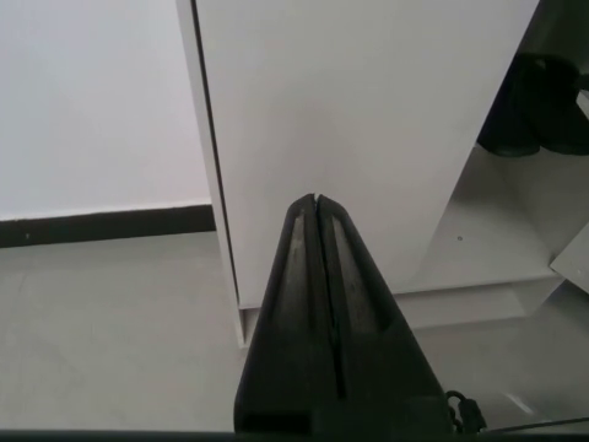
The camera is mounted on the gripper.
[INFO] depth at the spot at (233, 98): 27.9 centimetres
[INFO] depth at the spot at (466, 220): 59.8 centimetres
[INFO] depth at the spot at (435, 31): 26.9 centimetres
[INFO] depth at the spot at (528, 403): 57.6 centimetres
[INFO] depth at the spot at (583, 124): 40.0 centimetres
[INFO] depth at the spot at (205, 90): 27.0 centimetres
